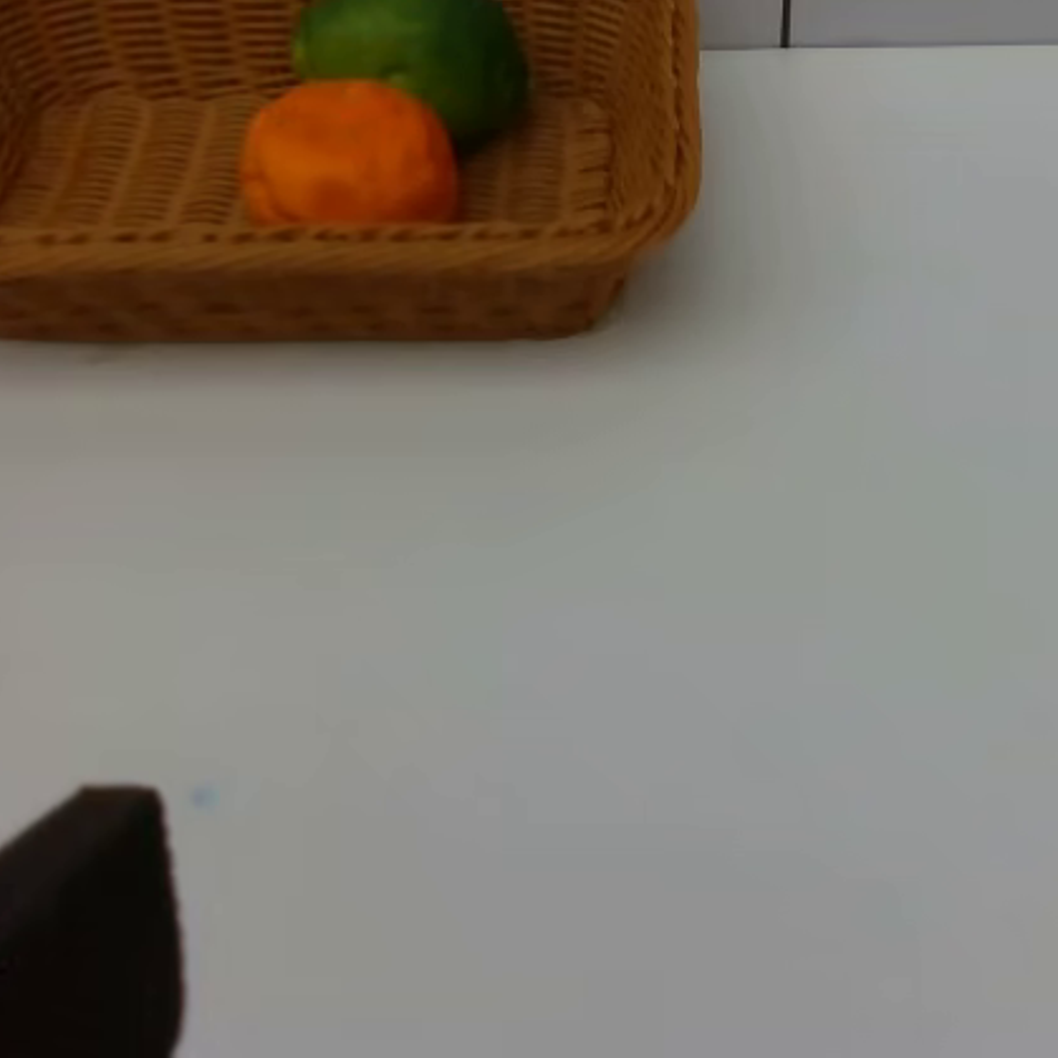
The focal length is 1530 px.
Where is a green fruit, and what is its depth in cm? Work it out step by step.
Location: (425, 34)
Edges: (317, 0), (525, 90)
Size in pixels = sqrt((525 - 317)^2 + (90 - 0)^2) = 227 px
Actual size: about 8.6 cm
Distance = focal length * actual size / size in pixels = 1530 * 8.6 / 227 = 58.0 cm
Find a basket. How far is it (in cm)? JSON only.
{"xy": [66, 87], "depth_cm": 65.8}
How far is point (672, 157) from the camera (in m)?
0.53
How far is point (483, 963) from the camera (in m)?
0.40
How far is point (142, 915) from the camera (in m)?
0.11
